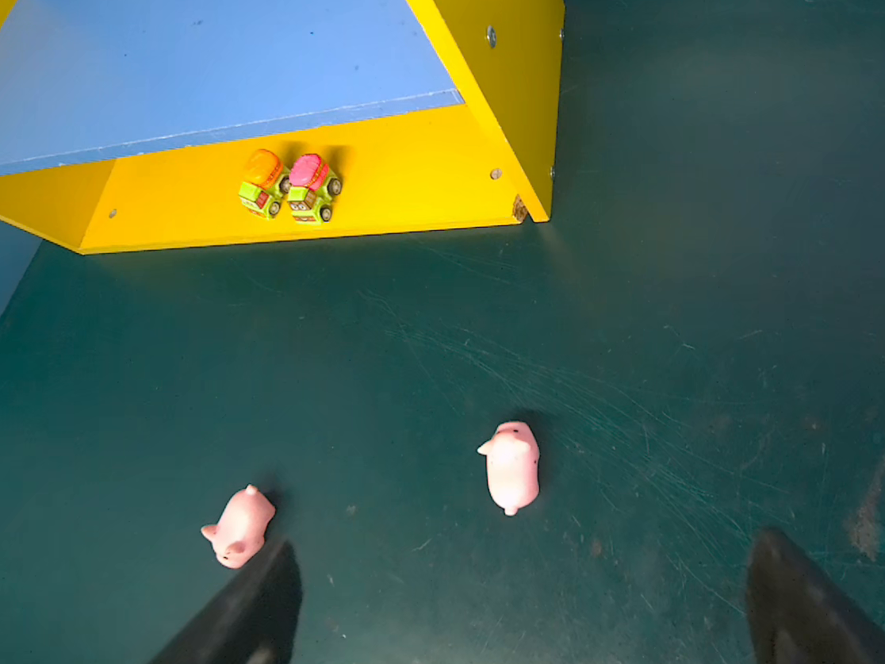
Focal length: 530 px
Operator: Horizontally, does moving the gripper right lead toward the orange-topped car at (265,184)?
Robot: No.
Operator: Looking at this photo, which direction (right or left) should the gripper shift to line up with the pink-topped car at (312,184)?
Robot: Left.
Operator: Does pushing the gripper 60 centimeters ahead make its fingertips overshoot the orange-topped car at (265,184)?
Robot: Yes.
